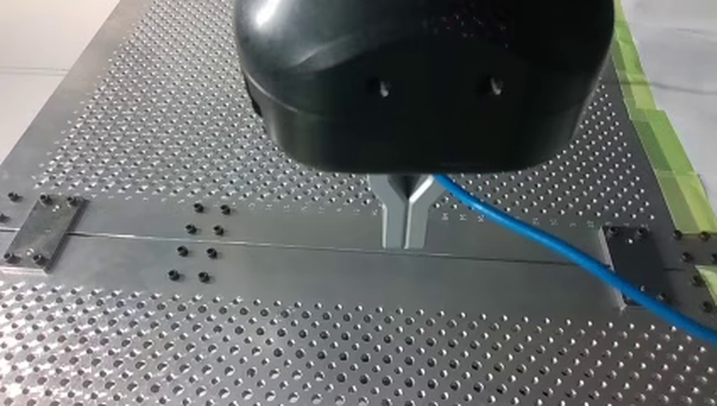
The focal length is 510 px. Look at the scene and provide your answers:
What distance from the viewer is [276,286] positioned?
0.514 m

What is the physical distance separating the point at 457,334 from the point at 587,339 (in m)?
0.121

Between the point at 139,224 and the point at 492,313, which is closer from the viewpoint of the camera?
the point at 492,313

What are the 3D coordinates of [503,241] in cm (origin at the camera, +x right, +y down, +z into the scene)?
(15.0, 2.4, 55.5)

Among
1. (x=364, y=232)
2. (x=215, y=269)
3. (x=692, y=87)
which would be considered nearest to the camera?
(x=215, y=269)

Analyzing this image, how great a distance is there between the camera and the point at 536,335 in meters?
0.485

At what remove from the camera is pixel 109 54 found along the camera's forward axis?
30.20 inches

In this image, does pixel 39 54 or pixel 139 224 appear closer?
pixel 139 224

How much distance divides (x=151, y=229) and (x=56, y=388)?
0.591 ft

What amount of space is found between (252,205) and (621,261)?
0.400 m

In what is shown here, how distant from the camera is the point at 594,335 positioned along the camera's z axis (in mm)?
486

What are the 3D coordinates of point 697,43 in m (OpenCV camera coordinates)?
(0.538, -0.284, 0.829)

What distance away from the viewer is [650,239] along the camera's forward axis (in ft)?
1.821

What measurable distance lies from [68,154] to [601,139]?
0.665 m

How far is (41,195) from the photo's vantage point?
1.901 ft

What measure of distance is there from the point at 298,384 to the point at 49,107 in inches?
20.51

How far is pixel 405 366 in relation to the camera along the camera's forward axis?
1.519ft

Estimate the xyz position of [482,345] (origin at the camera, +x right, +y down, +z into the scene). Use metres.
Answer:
(0.110, 0.118, 0.478)

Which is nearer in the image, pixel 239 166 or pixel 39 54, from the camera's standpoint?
pixel 239 166

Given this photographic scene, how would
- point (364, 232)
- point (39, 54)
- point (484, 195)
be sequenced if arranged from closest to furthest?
point (364, 232) < point (484, 195) < point (39, 54)

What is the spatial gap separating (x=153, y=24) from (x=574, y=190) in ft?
2.232

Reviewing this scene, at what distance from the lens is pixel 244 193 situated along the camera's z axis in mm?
594

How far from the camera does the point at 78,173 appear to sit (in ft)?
2.003
